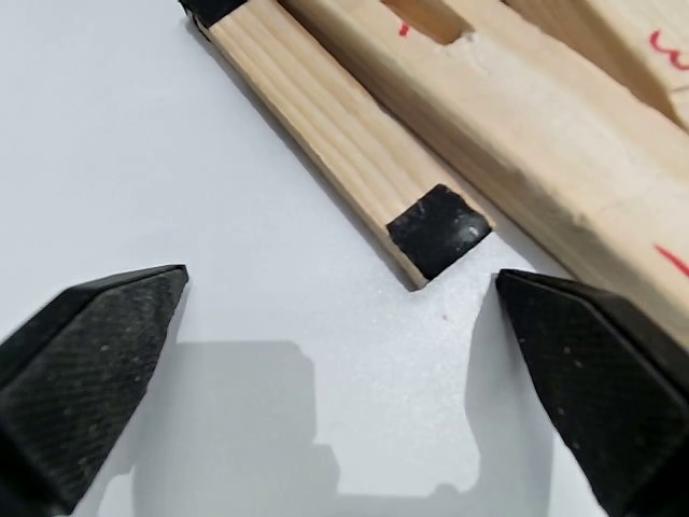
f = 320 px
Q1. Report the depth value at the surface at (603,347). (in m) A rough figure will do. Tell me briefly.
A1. The depth at the surface at (603,347) is 0.06 metres.

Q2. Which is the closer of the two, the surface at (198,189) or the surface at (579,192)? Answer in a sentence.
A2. For the surface at (198,189) versus the surface at (579,192), closer to the camera is the surface at (579,192).

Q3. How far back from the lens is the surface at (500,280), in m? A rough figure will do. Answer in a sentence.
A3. The surface at (500,280) appears at a camera distance of 0.09 metres.

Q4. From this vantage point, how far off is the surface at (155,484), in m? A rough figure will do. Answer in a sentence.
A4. From the lens, the surface at (155,484) is about 0.09 metres away.

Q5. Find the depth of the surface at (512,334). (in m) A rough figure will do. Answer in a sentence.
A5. Looking through the camera, the surface at (512,334) is about 0.09 metres away.

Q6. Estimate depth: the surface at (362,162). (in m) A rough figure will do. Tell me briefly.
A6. The surface at (362,162) is at a depth of 0.10 metres.

